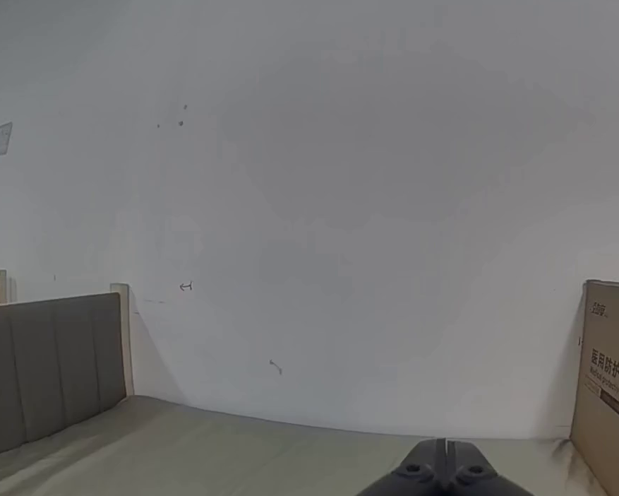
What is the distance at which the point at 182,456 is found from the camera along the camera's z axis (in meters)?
0.925

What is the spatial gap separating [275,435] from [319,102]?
98.9 cm

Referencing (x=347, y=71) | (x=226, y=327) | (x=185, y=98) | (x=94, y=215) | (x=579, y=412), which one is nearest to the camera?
(x=579, y=412)

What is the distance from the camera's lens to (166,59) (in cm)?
141.4

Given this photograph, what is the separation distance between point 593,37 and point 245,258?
132.0cm

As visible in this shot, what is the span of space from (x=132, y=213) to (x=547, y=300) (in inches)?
55.67

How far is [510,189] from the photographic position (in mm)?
1030

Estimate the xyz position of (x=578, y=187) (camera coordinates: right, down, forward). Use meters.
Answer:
(0.758, -0.191, 0.965)

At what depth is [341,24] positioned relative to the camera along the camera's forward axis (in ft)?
3.967

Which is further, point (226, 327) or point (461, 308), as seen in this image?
point (226, 327)

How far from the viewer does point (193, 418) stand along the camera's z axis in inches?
46.56

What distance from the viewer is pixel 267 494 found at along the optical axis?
765 mm

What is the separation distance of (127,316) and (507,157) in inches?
53.76

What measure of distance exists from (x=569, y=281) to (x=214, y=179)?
114.6 centimetres

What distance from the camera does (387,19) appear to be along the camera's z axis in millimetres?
1164

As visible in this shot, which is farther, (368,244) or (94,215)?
(94,215)

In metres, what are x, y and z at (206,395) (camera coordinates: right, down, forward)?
(-0.369, 0.475, 1.295)

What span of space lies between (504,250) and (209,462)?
97.1cm

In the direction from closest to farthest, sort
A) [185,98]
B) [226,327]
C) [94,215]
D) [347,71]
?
[347,71] → [226,327] → [185,98] → [94,215]

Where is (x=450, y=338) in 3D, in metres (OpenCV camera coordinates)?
(0.393, 0.257, 1.067)

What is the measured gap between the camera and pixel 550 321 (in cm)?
98.0

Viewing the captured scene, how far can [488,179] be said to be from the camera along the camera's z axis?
105.0cm

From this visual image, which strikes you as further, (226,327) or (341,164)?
(226,327)
